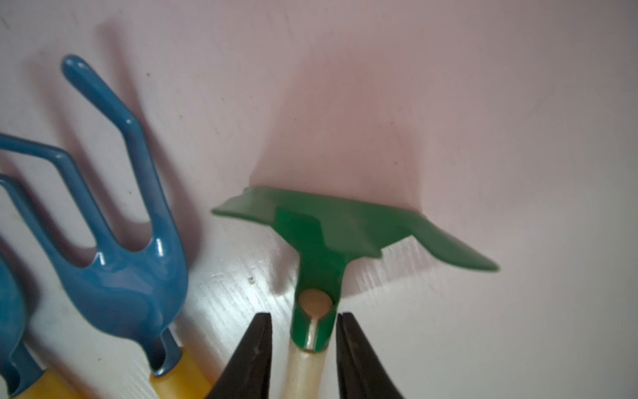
Which way is the blue fork at <131, 276> from the fingertips, left or right, and how far? Roughly is fine. Don't use digits. -> left: eight centimetres
So how far away from us is the blue fork at <131, 276> in this picture? Roughly is fine. Don't use digits. -> ten centimetres
